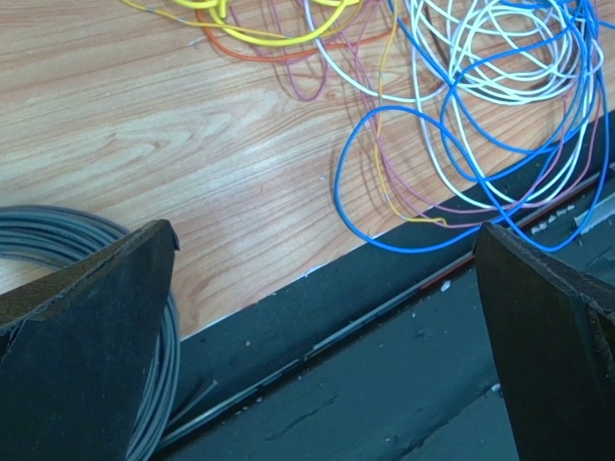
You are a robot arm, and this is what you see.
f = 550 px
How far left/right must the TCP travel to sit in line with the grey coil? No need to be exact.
10 cm to the left
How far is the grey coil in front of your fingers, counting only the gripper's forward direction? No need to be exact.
3 cm
